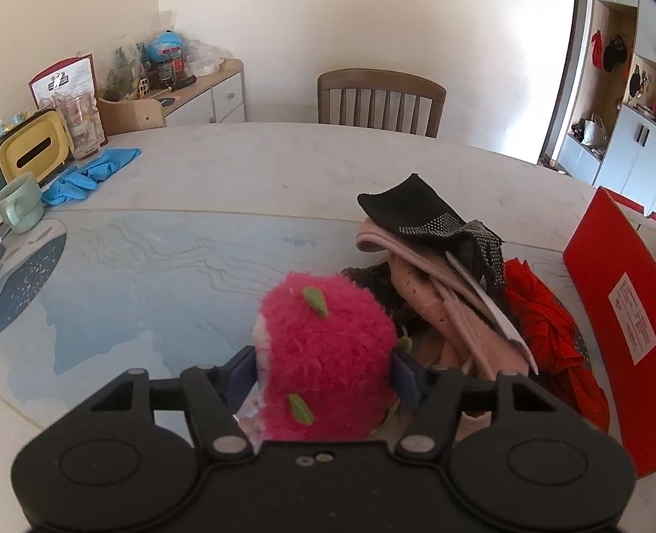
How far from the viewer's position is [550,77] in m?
0.90

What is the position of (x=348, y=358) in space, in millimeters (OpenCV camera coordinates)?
(8, 36, 122)

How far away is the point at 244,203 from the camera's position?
373 mm

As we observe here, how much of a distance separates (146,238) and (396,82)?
3.265ft

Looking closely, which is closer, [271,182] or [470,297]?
[470,297]

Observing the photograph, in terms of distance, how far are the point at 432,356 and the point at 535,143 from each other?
1391 millimetres

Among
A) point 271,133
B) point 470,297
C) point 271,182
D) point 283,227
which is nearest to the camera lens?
point 470,297

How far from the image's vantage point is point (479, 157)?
1.682 feet

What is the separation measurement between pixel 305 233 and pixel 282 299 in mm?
204

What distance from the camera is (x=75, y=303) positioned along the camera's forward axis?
251mm

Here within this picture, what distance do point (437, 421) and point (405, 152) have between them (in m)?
0.50

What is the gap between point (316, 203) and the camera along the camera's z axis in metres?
0.37

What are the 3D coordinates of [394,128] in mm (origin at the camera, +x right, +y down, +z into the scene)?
(252, -529, 1119)

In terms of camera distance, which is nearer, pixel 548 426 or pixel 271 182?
pixel 548 426

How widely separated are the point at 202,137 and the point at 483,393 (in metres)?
0.61

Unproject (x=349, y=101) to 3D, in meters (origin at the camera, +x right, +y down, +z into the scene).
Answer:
(0.080, -0.605, 1.054)

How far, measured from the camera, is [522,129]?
3.590ft

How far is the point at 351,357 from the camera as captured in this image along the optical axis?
0.401 feet

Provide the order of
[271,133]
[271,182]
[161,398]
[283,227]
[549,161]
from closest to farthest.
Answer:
[161,398] < [283,227] < [271,182] < [271,133] < [549,161]

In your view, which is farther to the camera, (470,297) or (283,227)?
(283,227)

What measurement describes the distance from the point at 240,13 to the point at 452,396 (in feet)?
4.37

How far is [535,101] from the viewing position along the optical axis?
99.4 cm

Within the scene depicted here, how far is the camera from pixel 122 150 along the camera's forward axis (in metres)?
0.49
